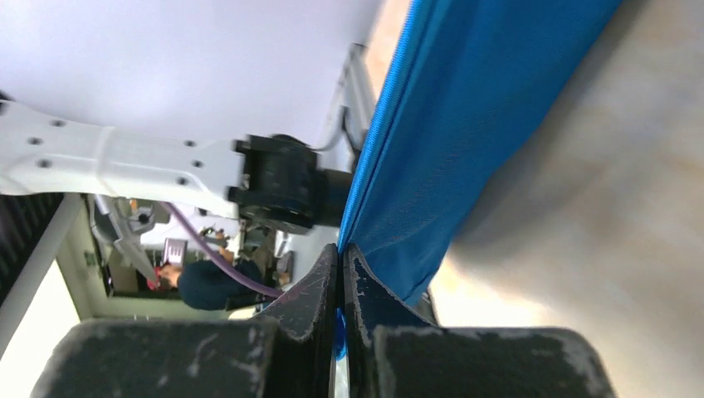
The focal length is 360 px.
Input: How far does the point at column 427, row 360 sit from the point at column 192, row 70?
(A) 36.4 inches (B) 25.8 inches
Output: B
Input: between the point at column 192, row 70 and the point at column 557, row 18 which is further from camera
(A) the point at column 557, row 18 (B) the point at column 192, row 70
Output: B
Input: Next, the distance between the point at column 442, row 43 and the point at column 557, row 18.
(A) 6.3 inches (B) 4.2 inches (C) 2.8 inches
Output: C
